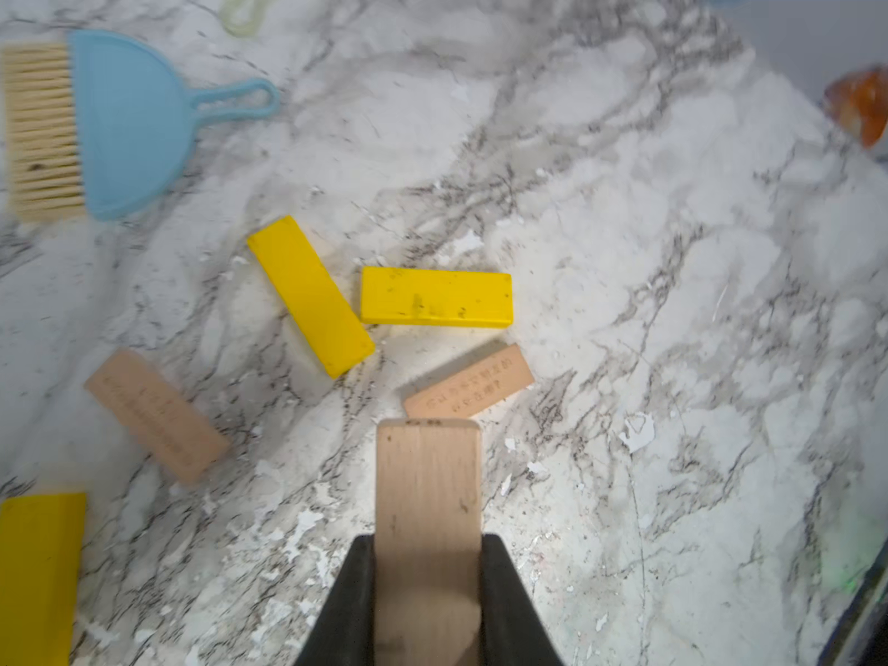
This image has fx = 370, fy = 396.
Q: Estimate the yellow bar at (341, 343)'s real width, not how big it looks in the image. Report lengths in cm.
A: 2.8
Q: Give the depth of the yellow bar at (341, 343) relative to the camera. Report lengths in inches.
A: 8.2
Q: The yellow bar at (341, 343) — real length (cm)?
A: 9.1
